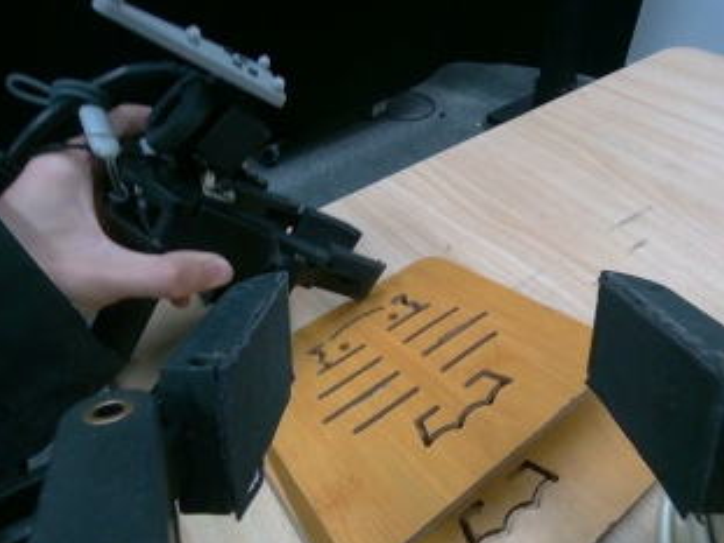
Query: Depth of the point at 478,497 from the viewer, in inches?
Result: 8.0
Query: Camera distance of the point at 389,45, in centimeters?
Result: 147.7
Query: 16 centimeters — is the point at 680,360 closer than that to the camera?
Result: Yes
